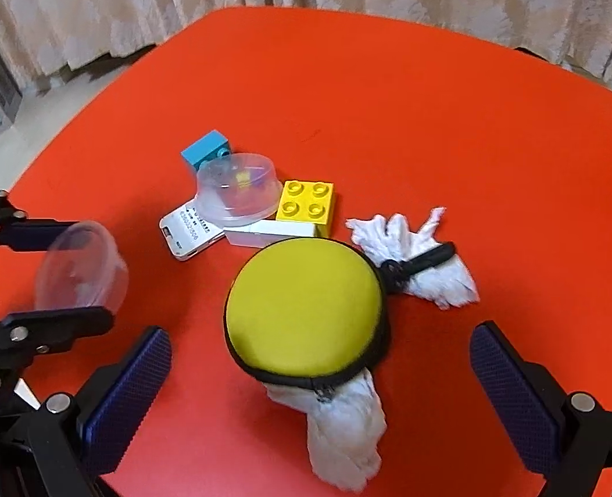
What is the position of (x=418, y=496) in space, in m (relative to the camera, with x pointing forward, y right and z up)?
(0.141, 0.055, -0.126)

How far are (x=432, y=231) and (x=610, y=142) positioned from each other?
0.776 feet

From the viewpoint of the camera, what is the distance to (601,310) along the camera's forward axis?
171mm

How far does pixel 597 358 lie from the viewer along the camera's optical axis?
0.515 ft

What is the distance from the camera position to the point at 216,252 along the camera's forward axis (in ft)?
0.752

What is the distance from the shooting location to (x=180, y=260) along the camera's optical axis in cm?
22.9

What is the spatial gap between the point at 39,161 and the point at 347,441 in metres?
0.414

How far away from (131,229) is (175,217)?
0.043 m

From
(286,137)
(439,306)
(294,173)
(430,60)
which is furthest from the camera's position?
(430,60)

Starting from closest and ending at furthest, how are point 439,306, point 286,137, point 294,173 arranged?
point 439,306 → point 294,173 → point 286,137

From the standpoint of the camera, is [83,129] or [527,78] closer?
[527,78]

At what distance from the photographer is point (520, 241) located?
8.08 inches

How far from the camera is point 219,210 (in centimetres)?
21.6

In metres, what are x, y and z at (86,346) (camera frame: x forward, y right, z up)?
(0.203, -0.149, -0.068)

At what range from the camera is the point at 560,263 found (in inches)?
7.59

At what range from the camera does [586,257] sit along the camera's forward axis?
0.191 metres

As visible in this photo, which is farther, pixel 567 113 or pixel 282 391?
pixel 567 113

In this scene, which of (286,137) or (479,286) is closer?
(479,286)

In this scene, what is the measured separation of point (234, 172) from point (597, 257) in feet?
0.845

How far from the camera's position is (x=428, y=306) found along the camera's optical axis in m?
0.194

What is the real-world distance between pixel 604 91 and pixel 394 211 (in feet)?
1.082

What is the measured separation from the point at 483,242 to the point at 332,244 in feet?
0.349

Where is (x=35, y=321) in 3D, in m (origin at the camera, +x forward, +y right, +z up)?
(0.120, -0.117, -0.034)
